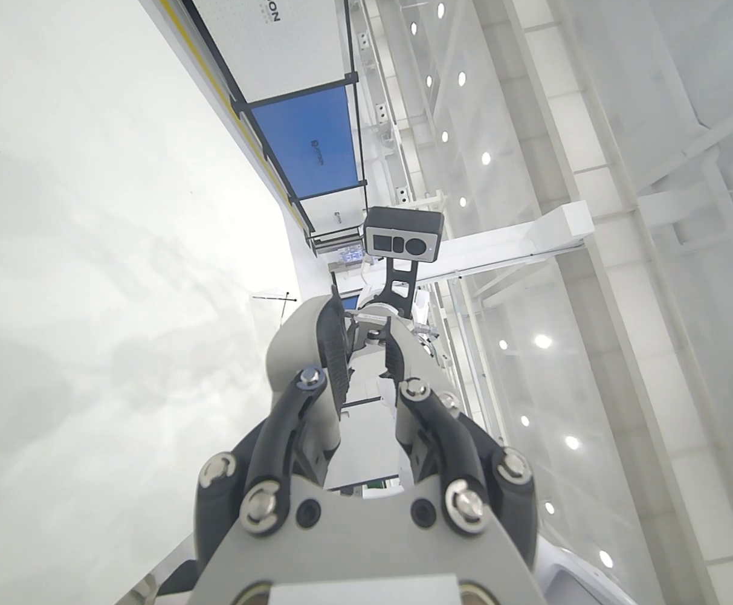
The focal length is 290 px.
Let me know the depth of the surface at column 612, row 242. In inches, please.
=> 123.5 in
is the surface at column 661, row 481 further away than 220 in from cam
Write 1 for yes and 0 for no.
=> 0
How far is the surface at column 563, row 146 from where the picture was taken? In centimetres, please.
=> 324.8 cm
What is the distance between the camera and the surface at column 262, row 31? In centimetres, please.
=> 176.4 cm
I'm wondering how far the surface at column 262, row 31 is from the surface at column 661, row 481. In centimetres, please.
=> 507.9 cm
